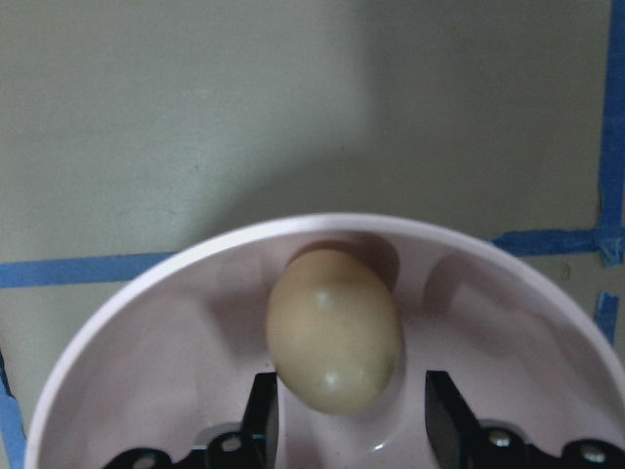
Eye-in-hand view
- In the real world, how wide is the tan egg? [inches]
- about 1.9 in
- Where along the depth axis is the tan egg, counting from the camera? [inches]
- about 5.5 in
